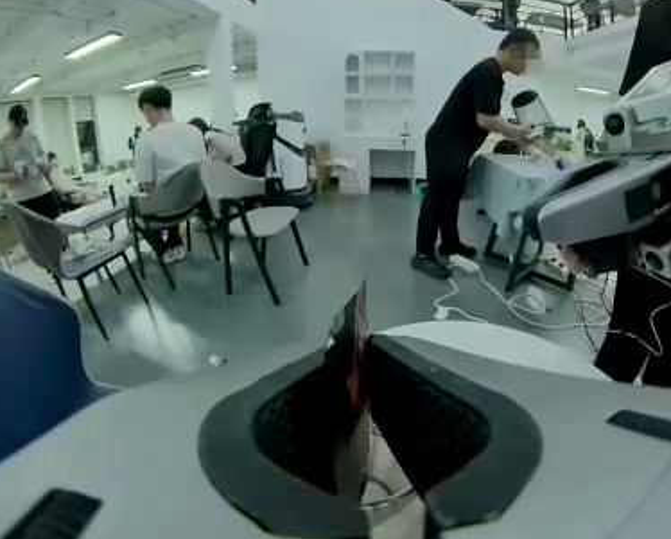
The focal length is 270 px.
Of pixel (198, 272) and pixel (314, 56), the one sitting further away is pixel (314, 56).
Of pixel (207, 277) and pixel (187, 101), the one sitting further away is pixel (187, 101).
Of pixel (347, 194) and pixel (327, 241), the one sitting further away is pixel (347, 194).
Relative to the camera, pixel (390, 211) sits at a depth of 2.94 meters.
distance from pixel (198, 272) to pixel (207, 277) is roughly 0.13 meters
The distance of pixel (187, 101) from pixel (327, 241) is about 6.25 meters.
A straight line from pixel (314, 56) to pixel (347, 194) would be 2.17 meters long.
